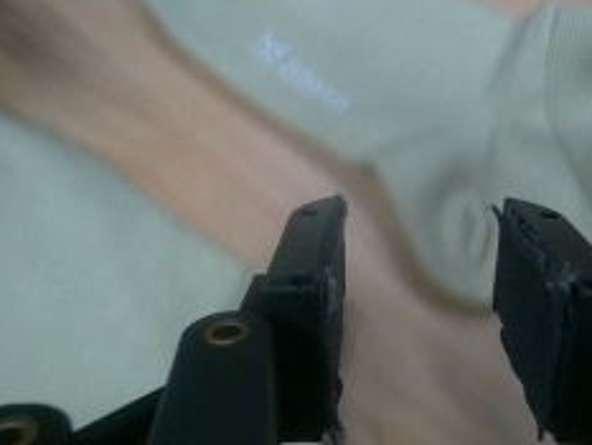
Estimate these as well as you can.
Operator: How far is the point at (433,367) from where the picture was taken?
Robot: 14.2 cm.
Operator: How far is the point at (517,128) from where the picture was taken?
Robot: 16.2 cm.
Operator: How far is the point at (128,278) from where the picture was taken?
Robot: 16.2 cm.
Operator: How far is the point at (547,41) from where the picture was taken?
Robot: 17.1 cm.
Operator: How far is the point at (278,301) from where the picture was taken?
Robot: 7.7 cm.
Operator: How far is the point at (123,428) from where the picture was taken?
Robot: 6.7 cm.
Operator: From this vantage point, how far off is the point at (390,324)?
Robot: 14.8 cm.
